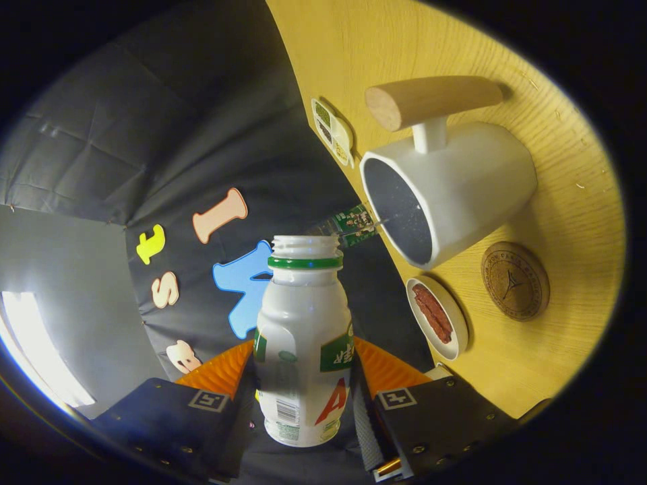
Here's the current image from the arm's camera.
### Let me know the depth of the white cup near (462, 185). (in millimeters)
About 75mm

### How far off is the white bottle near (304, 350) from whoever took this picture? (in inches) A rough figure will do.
About 4in

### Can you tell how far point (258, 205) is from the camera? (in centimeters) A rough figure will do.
About 85cm

